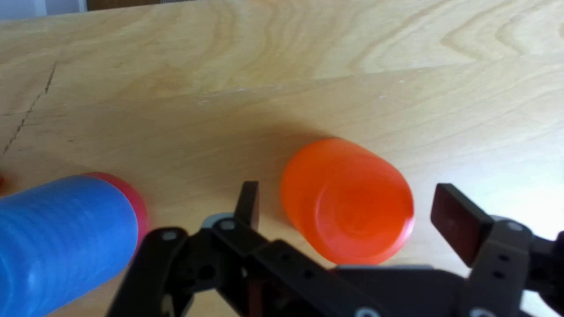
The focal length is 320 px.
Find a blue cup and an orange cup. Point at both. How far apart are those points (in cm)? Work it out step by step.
Blue cup: pixel (66, 239), depth ≈ 16.0 cm
Orange cup: pixel (347, 206), depth ≈ 15.3 cm
Offset in the image plane ≈ 13.9 cm
Depth offset = 16.0 - 15.3 = 0.7 cm
Total distance = √(offset in the image plane² + depth offset²) = √(13.9² + 0.7²) = 13.9 cm
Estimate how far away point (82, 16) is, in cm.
22.8
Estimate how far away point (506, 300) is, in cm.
7.4
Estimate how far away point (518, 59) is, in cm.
23.6
